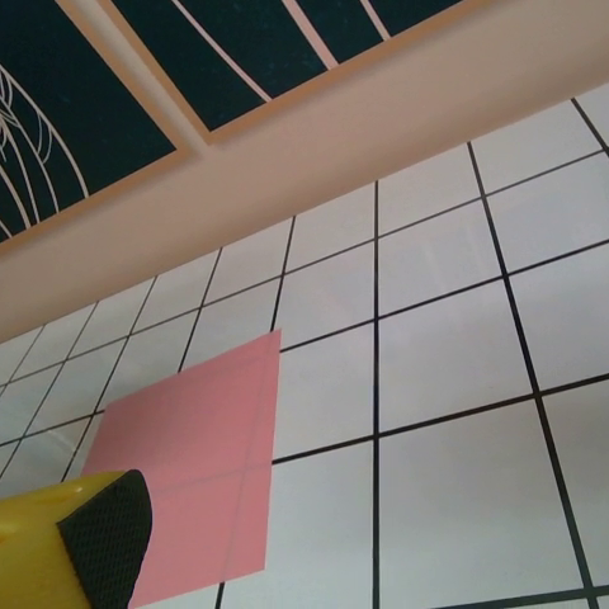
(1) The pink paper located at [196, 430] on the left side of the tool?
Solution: Yes.
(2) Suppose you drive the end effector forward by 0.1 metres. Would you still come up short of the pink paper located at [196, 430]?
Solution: Yes.
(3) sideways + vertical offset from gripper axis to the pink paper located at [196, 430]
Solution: Left 0.145 metres; down 0.186 metres.
